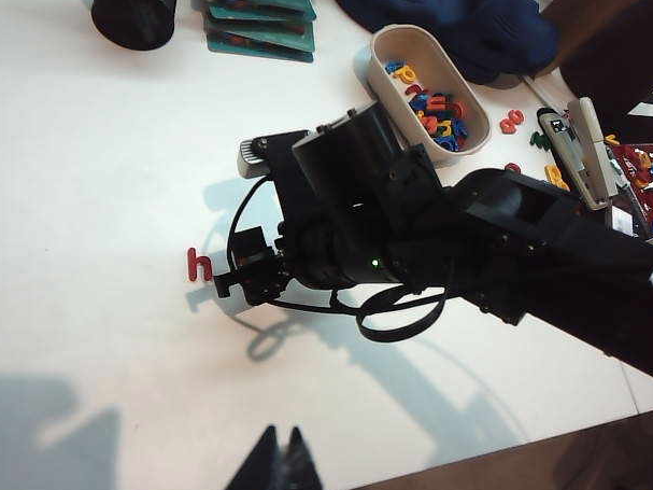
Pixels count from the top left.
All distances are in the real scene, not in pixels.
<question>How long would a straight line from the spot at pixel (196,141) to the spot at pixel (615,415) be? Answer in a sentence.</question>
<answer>The spot at pixel (196,141) and the spot at pixel (615,415) are 57.3 centimeters apart.</answer>
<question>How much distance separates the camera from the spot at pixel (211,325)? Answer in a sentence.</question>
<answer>Looking through the camera, the spot at pixel (211,325) is about 44.4 centimeters away.</answer>
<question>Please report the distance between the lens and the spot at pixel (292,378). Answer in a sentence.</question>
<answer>By my estimate, the spot at pixel (292,378) is 45.3 centimeters from the camera.</answer>
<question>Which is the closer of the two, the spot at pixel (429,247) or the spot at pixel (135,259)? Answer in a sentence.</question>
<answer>Between the spot at pixel (429,247) and the spot at pixel (135,259), the one more in the foreground is the spot at pixel (429,247).</answer>
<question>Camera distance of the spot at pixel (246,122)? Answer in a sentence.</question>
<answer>The z-distance from the camera to the spot at pixel (246,122) is 54.1 centimeters.</answer>
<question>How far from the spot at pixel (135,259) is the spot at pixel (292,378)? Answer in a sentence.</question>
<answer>The spot at pixel (292,378) and the spot at pixel (135,259) are 18.0 centimeters apart.</answer>
